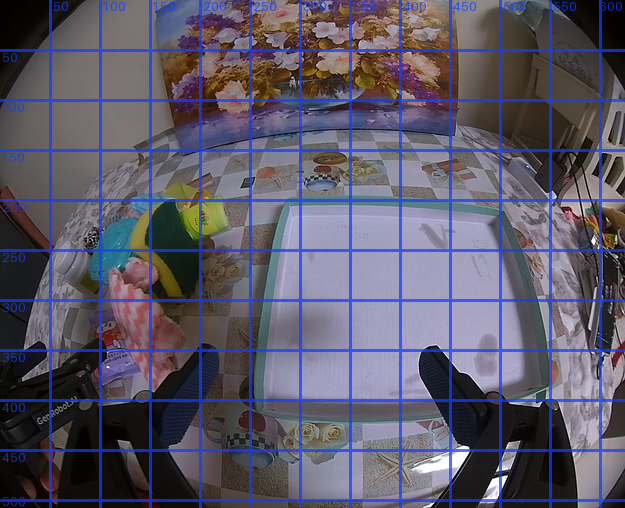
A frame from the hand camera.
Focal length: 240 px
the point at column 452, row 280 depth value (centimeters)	23
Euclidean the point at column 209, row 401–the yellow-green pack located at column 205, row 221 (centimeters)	21
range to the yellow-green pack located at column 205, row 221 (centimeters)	28
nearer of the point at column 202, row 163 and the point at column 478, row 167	point at column 478, row 167
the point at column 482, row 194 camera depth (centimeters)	30
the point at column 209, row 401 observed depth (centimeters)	20
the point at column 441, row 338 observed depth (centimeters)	20
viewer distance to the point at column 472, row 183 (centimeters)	31
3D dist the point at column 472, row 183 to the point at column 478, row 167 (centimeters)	6
